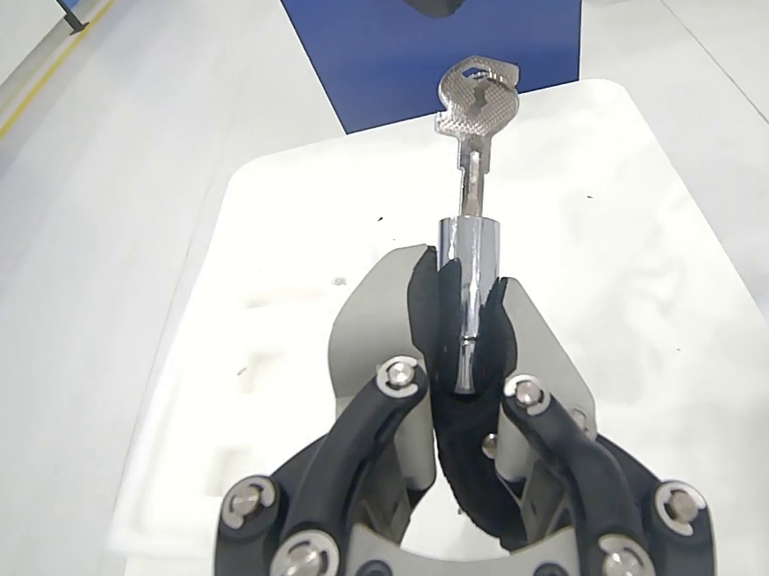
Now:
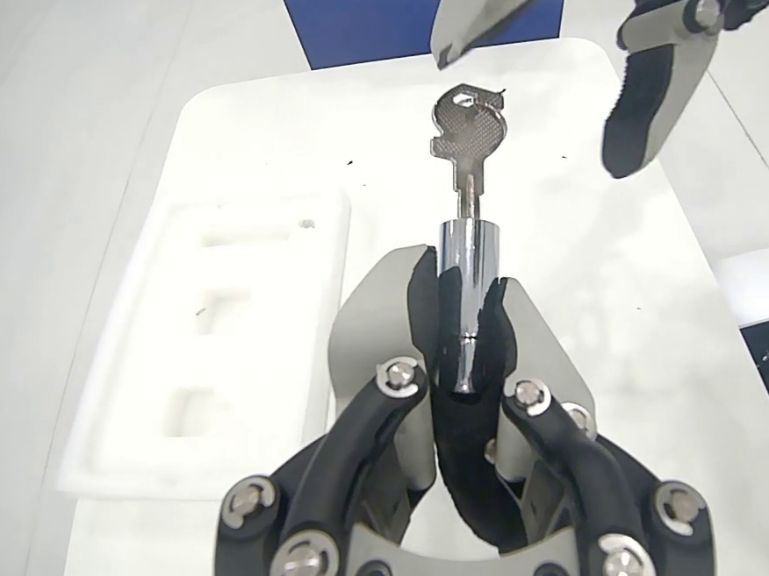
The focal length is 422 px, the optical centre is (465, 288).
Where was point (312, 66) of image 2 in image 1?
[346, 130]
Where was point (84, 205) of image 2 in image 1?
[150, 269]
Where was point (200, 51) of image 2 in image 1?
[251, 123]
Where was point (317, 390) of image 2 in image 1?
hidden
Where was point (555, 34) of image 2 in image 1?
[574, 77]
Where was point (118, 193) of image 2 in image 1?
[180, 256]
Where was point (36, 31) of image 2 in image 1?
[107, 114]
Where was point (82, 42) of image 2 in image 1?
[147, 122]
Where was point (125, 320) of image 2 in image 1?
[173, 381]
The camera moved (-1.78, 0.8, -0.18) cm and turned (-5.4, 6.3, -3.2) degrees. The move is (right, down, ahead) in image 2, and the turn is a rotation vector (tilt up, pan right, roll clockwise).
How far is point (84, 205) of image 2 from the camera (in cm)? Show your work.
In image 1: (150, 269)
Lens distortion: too large to triangulate
Depth ≈ 131.6 cm
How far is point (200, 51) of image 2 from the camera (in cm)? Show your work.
In image 1: (251, 123)
Lens distortion: too large to triangulate
Depth ≈ 167.3 cm
